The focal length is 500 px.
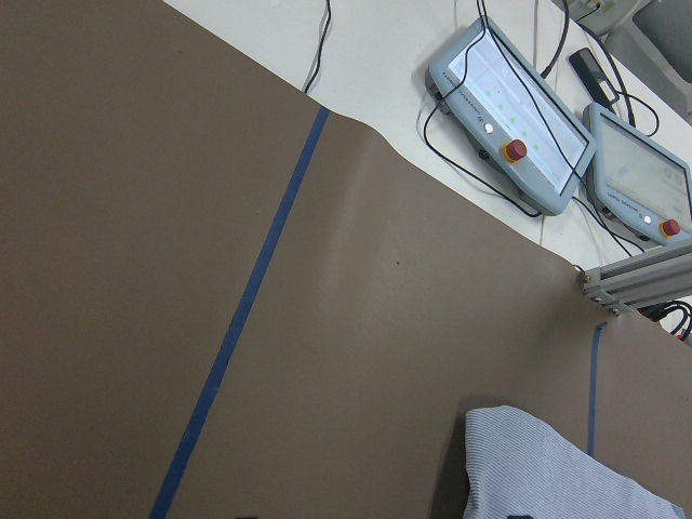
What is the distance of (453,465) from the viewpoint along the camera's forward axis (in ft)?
1.436

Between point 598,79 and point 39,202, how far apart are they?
3.277 feet

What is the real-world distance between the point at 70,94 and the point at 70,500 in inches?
10.98

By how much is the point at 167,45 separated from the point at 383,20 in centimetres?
41.8

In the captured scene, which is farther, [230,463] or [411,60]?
[411,60]

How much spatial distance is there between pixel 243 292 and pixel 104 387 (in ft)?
0.382

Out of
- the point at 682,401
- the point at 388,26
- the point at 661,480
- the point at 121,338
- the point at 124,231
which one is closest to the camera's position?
the point at 121,338

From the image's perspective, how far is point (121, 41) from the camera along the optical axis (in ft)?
1.329

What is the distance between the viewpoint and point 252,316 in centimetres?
38.8

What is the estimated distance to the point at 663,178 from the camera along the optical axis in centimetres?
96.1

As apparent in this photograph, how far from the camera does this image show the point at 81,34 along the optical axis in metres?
0.390

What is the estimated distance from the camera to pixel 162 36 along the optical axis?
42.5cm

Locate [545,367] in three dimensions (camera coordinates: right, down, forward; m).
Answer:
(0.210, 0.111, 0.531)

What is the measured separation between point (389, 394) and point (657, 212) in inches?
29.19

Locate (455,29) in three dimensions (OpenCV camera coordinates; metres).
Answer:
(0.179, -0.382, 0.826)

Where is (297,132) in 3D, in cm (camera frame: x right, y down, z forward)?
(-4.5, -12.0, 46.4)

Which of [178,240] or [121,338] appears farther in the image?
[178,240]

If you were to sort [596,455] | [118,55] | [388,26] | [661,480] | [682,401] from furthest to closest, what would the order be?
[388,26], [682,401], [661,480], [596,455], [118,55]

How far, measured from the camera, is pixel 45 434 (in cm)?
30.1

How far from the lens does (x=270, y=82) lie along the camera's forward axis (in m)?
0.466

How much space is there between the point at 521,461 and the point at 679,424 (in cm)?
28.6

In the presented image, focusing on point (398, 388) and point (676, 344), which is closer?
point (398, 388)

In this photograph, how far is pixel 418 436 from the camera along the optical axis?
1.407ft
